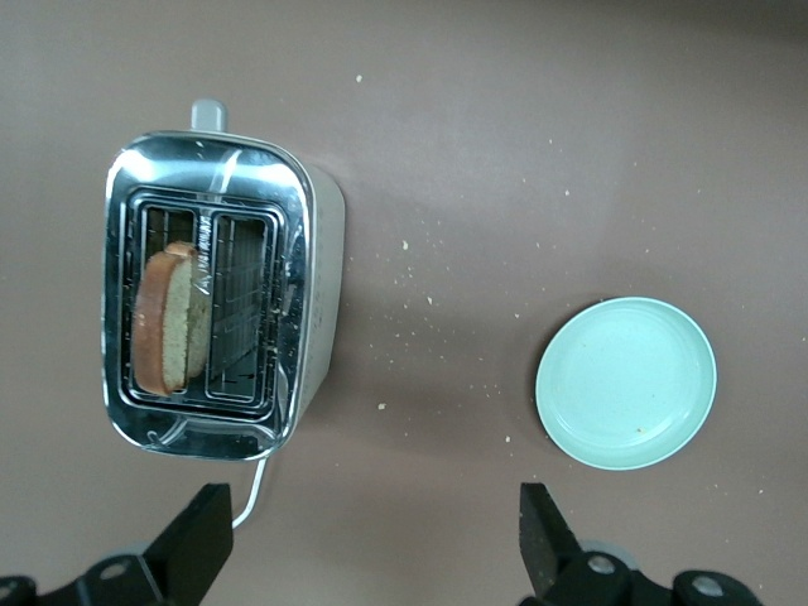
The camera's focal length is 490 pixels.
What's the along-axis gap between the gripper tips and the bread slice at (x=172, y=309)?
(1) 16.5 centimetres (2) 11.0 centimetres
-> (1) 16.5 centimetres
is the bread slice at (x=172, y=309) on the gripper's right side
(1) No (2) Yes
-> (1) No
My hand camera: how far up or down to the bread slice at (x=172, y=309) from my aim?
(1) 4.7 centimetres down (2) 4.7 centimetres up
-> (2) 4.7 centimetres up
